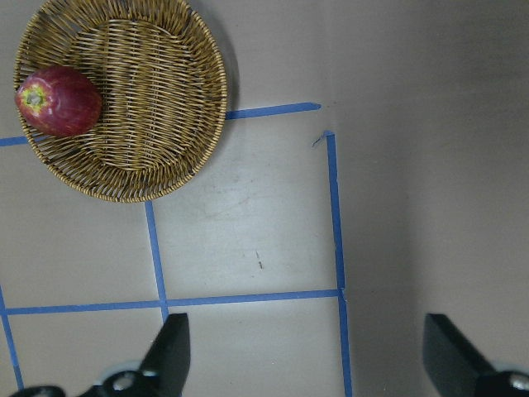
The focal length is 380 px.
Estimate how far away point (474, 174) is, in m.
0.453
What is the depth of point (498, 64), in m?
0.432
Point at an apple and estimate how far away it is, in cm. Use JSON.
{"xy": [58, 99], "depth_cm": 40.7}
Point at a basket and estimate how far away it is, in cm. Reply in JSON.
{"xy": [150, 54], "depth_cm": 45.3}
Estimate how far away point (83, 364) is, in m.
0.540
